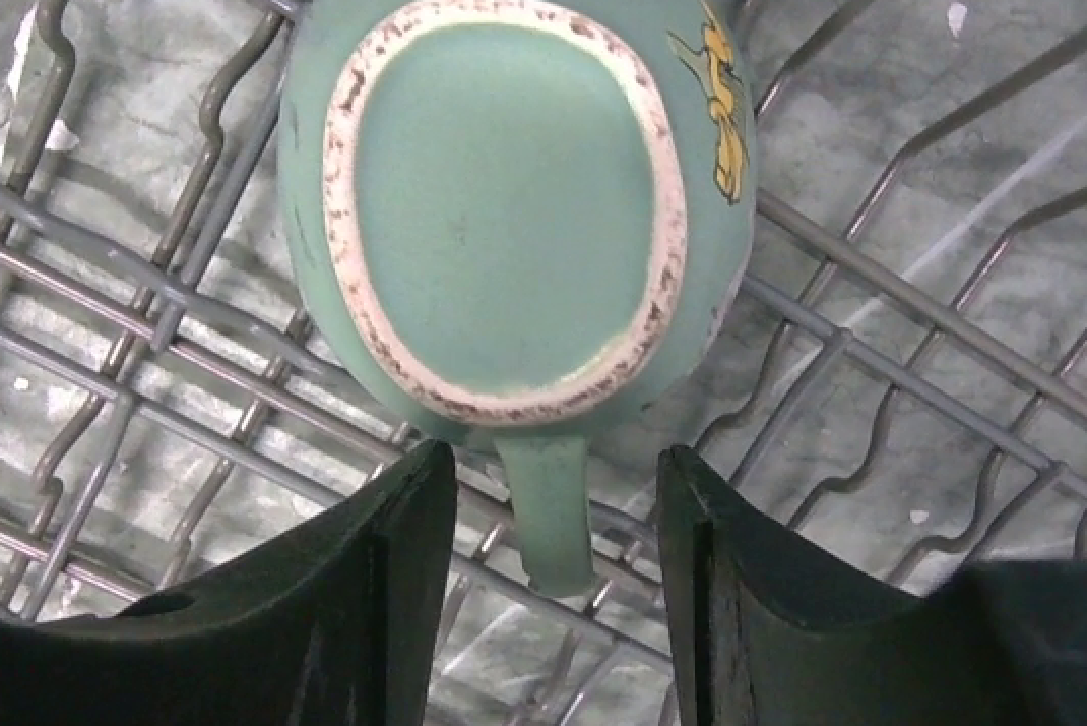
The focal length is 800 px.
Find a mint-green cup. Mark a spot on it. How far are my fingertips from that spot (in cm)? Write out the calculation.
Where the fingertips would meet: pixel (569, 452), depth ~ 14.9 cm
Mint-green cup: pixel (513, 186), depth ~ 10.3 cm
Ahead = object depth - fingertip depth = 10.3 - 14.9 = -4.6 cm
Right of the fingertips ~ -0.6 cm
Down from the fingertips ~ -4.0 cm
Total distance = sqrt(ahead**2 + right**2 + down**2) = sqrt((-4.6)**2 + (-0.6)**2 + (-4.0)**2) = 6.1 cm
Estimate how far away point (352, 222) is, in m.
0.107
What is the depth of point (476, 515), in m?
0.182
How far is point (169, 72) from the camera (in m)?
0.152
